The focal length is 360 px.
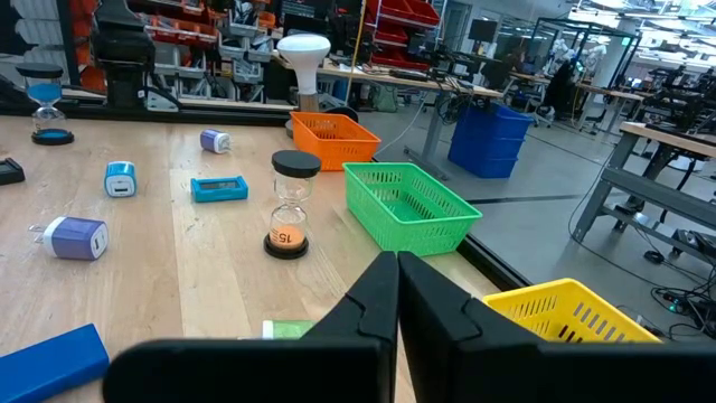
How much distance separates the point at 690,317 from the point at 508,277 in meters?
2.513

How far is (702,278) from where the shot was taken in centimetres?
252.9

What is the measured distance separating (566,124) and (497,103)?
8.631 feet

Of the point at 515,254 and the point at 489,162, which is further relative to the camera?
the point at 489,162

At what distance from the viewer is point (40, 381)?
0.671ft

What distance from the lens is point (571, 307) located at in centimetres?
30.7

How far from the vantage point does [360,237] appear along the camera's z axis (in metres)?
0.438

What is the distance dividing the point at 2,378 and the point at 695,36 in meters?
6.020

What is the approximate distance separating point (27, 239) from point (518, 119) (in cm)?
366.8

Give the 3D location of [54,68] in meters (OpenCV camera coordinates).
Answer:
(-0.429, -0.191, 0.503)

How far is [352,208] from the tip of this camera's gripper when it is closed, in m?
0.372

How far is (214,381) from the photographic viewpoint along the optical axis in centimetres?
3.6

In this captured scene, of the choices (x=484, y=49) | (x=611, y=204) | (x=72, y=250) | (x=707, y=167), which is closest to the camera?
(x=72, y=250)

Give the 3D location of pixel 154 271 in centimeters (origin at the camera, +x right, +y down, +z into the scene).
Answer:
(-18.5, 6.1, 32.5)

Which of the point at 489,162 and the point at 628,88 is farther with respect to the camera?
the point at 628,88

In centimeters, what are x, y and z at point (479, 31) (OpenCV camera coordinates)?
(142.2, -204.0, 424.4)

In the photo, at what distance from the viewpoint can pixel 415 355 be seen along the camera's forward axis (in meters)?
0.081

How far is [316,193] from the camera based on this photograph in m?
0.522

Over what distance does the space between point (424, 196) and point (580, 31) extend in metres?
5.482

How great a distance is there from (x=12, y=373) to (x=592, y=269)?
2.792 meters

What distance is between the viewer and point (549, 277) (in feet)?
7.181

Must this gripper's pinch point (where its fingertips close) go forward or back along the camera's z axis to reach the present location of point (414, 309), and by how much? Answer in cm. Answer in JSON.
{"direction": "back", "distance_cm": 2.9}

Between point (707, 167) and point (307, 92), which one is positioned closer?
point (307, 92)

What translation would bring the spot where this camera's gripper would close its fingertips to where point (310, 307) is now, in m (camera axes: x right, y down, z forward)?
(-0.054, 0.073, 0.212)

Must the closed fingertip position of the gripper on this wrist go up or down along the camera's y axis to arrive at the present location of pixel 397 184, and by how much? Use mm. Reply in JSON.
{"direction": "up", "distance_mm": 48}

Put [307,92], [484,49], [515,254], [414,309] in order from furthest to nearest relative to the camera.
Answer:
[484,49] → [515,254] → [307,92] → [414,309]

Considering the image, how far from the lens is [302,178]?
334 millimetres
